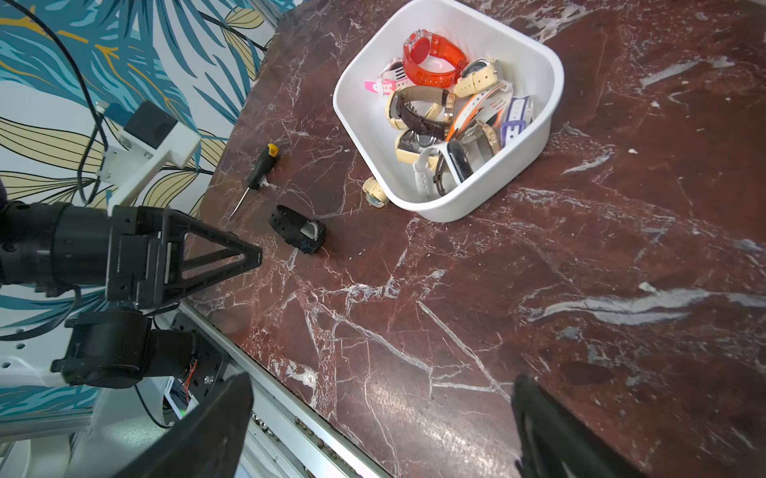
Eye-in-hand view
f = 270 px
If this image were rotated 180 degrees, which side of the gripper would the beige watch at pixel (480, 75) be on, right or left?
Left

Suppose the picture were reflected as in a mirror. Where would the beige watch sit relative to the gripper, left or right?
Left

